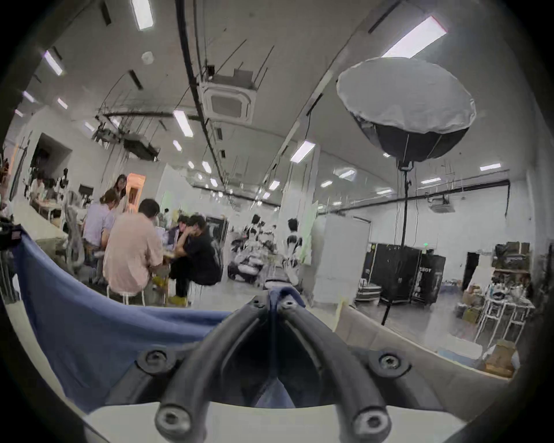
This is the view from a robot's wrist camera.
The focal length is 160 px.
please estimate depth for the spot at x=202, y=242
A) 3.0 metres
B) 5.3 metres
C) 9.5 metres
D) 1.7 metres
D
Depth reading at the spot at x=199, y=275?
A) 1.7 metres
B) 2.5 metres
A
From this vantage point, how far off is the spot at x=200, y=264?
A) 1.7 metres
B) 1.1 metres
A
How far back from the lens is the spot at x=192, y=276?
A) 0.9 metres
B) 1.6 metres
B
does the spot at x=196, y=265 exceed 0.8 metres in distance from the camera
A) No
B) Yes
B
